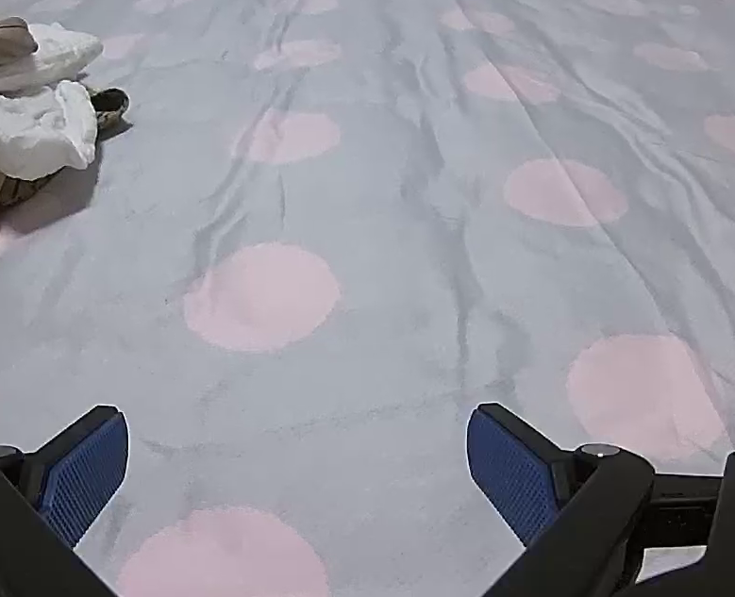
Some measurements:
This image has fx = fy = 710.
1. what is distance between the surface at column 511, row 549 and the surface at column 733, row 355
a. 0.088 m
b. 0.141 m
b.
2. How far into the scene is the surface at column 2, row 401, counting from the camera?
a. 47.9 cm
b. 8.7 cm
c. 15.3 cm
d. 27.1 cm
d.
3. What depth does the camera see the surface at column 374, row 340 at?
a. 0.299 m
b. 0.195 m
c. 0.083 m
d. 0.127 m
a.
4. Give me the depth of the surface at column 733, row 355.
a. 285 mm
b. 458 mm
a.
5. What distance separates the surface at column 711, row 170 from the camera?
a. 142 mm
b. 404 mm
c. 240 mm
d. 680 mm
b.
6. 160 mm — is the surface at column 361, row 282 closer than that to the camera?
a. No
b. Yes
a.
